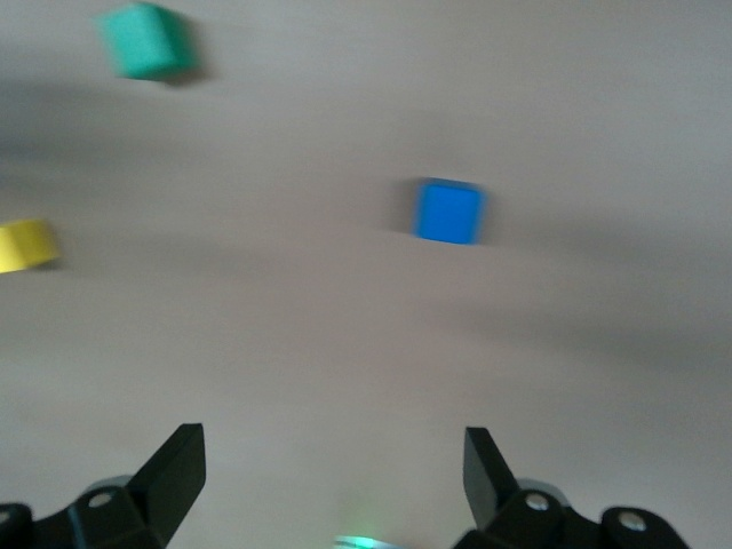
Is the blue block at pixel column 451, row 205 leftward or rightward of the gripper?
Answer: right
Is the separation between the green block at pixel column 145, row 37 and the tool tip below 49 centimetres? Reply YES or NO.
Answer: YES
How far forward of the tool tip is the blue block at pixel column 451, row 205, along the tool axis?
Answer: roughly 23.3 centimetres
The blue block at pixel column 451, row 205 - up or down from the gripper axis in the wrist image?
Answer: up
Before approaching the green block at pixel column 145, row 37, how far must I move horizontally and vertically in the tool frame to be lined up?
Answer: left 17.5 centimetres and up 23.6 centimetres
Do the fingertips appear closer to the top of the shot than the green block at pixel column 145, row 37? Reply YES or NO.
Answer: NO
